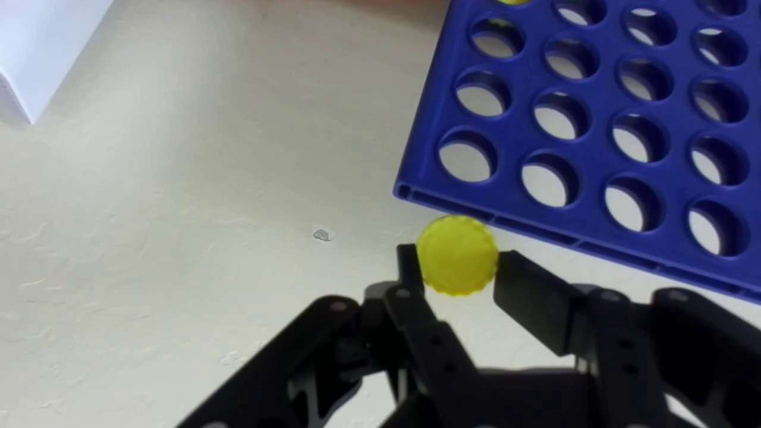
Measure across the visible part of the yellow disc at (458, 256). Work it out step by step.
Actual size ≈ 3.1 cm
Opposite edges: (450, 215), (466, 295)
Apparent size = √((466 − 450)² + (295 − 215)²) = 82 px
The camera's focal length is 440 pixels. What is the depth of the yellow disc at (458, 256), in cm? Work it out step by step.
Depth = focal length × actual size ÷ apparent size = 440 × 3.1 ÷ 82 = 16.6 cm
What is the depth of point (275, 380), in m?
0.090
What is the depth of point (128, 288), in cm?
32.0
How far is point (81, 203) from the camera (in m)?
0.336
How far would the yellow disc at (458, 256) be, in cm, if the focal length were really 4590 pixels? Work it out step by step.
Depth = focal length × actual size ÷ apparent size = 4590 × 3.1 ÷ 82 = 173.5 cm
